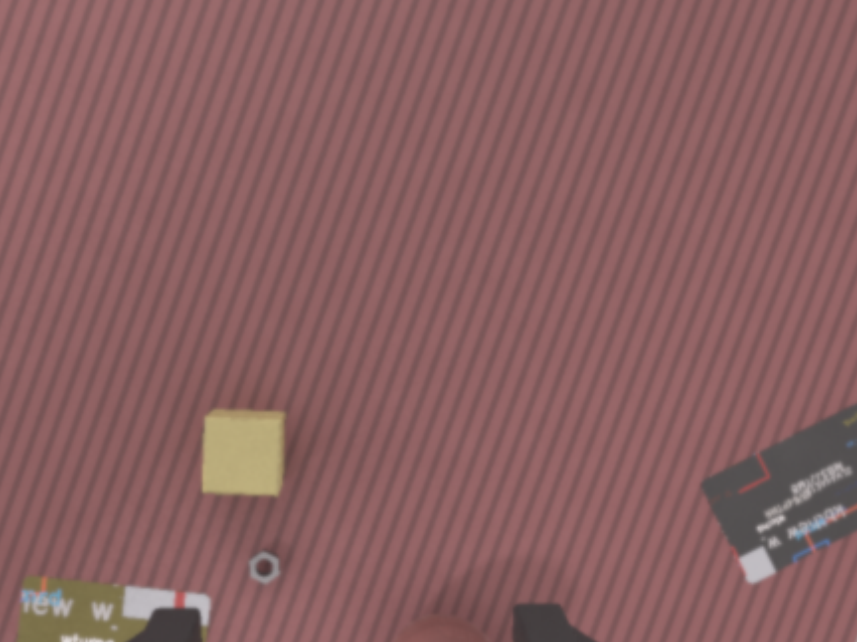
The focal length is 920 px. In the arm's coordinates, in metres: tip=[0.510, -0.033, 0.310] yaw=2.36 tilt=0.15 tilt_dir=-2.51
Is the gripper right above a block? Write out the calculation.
Block: pixel (243, 452)
Spot straight below the gripper: (341, 433)
Offset right in the image: about -0.042 m
Offset up in the image: about -0.003 m
Image right, in the arm's axes = (cos(yaw), sin(yaw)) = (cos(2.36), sin(2.36)) = (-0.710, 0.704)
Image up, in the arm's axes = (-sin(yaw), cos(yaw)) = (-0.704, -0.710)
Move = offset right * image right + offset up * image up = -0.042 * (-0.710, 0.704) + (-0.003) * (-0.704, -0.710) = (0.032, -0.027) m
New position = tip + move = (0.510, -0.033) + (0.032, -0.027) = (0.542, -0.060) m
Distance to move = sqrt(0.032^2 + (-0.027)^2) = 0.042 m
Lined up (within 0.02 m)? 0.042 >= 0.02, so no
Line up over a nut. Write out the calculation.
Nut: pixel (265, 575)
Spot straight below the gripper: (341, 433)
Offset right in the image: about -0.036 m
Offset up in the image: about -0.064 m
Image right, in the arm's axes = (cos(yaw), sin(yaw)) = (cos(2.36), sin(2.36)) = (-0.710, 0.704)
Image up, in the arm's axes = (-sin(yaw), cos(yaw)) = (-0.704, -0.710)
Move = offset right * image right + offset up * image up = -0.036 * (-0.710, 0.704) + (-0.064) * (-0.704, -0.710) = (0.071, 0.020) m
New position = tip + move = (0.510, -0.033) + (0.071, 0.020) = (0.581, -0.013) m
Distance to move = sqrt(0.071^2 + 0.020^2) = 0.074 m
Lined up before moving (within 0.02 m)? 0.074 >= 0.02, so no
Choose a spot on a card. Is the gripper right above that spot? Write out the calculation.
Card: pixel (88, 629)
Spot straight below the gripper: (341, 433)
Offset right in the image: about -0.118 m
Offset up in the image: about -0.088 m
Image right, in the arm's axes = (cos(yaw), sin(yaw)) = (cos(2.36), sin(2.36)) = (-0.710, 0.704)
Image up, in the arm's axes = (-sin(yaw), cos(yaw)) = (-0.704, -0.710)
Move = offset right * image right + offset up * image up = -0.118 * (-0.710, 0.704) + (-0.088) * (-0.704, -0.710) = (0.146, -0.021) m
New position = tip + move = (0.510, -0.033) + (0.146, -0.021) = (0.656, -0.054) m
Distance to move = sqrt(0.146^2 + (-0.021)^2) = 0.148 m
Lined up (within 0.02 m)? 0.148 >= 0.02, so no
